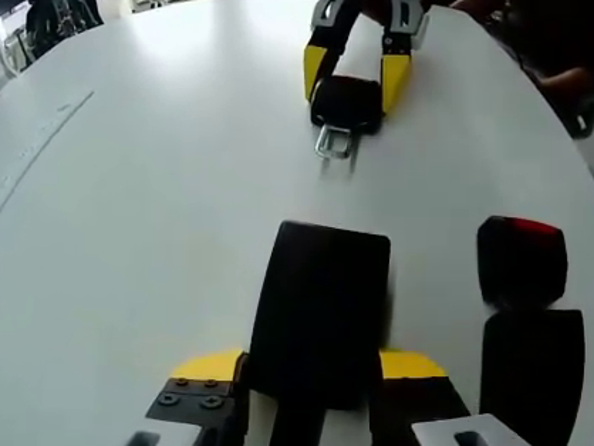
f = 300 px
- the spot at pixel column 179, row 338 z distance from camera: 5.4 inches.
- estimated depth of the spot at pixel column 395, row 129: 8.5 inches.
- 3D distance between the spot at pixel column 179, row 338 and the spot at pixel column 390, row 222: 5.2 inches.
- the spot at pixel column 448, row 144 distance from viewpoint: 8.1 inches.
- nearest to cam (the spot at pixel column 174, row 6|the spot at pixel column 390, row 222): The spot at pixel column 390, row 222.
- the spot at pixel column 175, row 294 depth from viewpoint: 5.9 inches.
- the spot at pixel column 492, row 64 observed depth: 11.7 inches.
